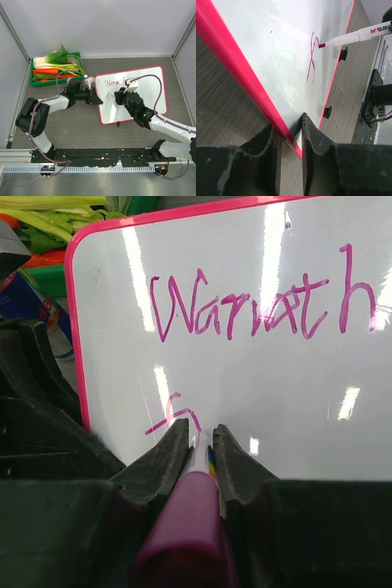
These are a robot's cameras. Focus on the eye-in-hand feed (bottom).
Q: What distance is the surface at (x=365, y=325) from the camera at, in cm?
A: Roughly 16.6 cm from the viewpoint.
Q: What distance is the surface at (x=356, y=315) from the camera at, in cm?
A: Roughly 16.6 cm from the viewpoint.
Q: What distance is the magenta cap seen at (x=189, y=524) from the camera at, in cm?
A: Roughly 6.0 cm from the viewpoint.
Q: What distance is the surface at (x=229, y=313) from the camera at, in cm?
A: Roughly 18.7 cm from the viewpoint.
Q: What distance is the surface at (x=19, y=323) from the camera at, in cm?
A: Roughly 22.2 cm from the viewpoint.
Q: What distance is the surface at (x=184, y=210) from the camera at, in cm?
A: Roughly 18.4 cm from the viewpoint.
